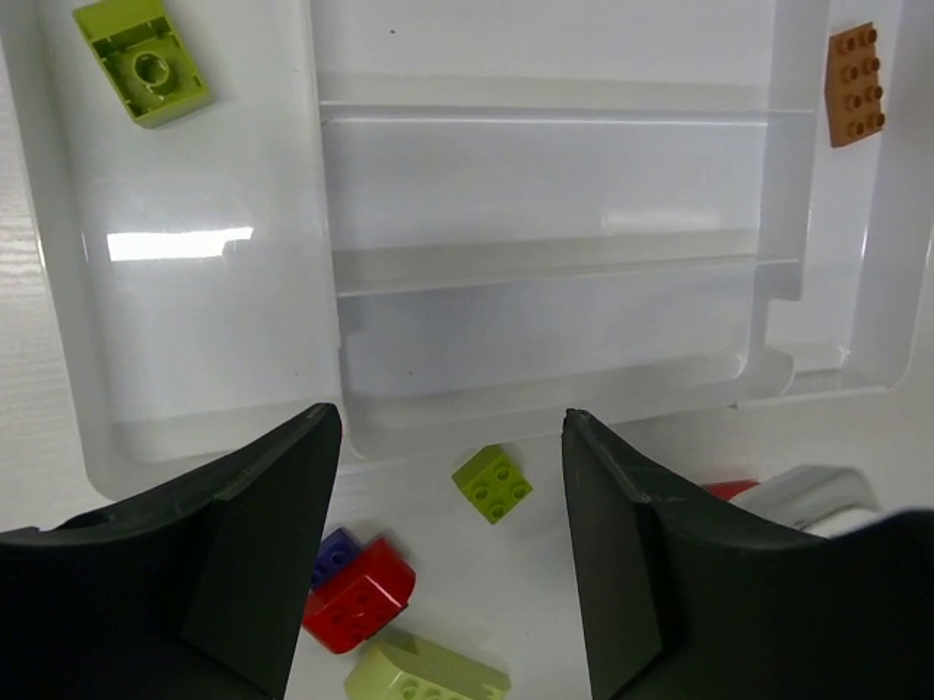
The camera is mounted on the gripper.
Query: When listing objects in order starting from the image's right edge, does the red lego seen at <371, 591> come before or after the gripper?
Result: after
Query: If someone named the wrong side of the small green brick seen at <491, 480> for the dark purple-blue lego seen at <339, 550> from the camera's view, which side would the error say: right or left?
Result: right
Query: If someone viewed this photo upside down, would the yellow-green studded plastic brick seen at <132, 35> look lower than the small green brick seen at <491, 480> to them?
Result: yes
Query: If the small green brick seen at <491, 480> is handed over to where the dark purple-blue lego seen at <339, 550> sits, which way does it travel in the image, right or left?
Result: left
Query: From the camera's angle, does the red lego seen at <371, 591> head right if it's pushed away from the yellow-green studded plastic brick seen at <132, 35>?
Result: yes
